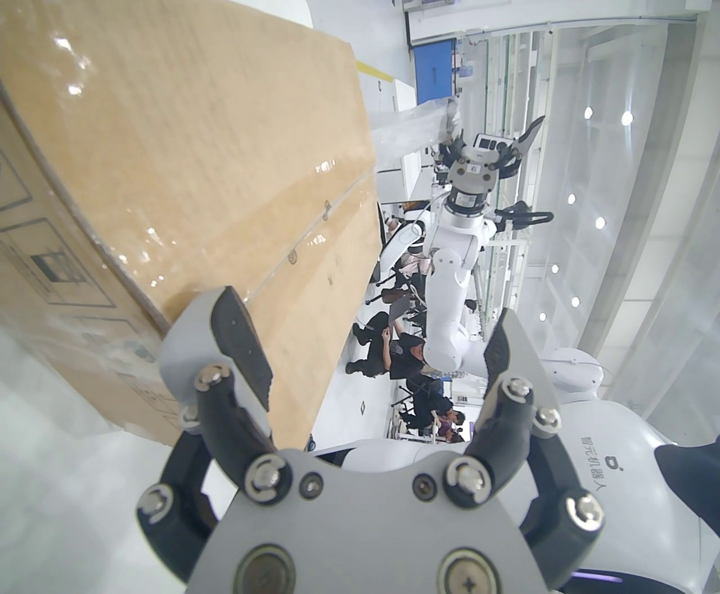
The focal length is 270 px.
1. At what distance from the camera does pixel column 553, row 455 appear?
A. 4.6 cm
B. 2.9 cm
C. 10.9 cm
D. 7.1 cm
D
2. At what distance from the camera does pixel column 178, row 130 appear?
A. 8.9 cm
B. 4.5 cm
A
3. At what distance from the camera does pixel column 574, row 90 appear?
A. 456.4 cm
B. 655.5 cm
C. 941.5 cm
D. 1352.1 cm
A
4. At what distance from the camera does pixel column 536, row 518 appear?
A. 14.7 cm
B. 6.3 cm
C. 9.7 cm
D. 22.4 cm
B
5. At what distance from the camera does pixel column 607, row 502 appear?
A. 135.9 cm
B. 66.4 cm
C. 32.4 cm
C
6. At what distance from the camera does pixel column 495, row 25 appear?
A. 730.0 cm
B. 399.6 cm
B
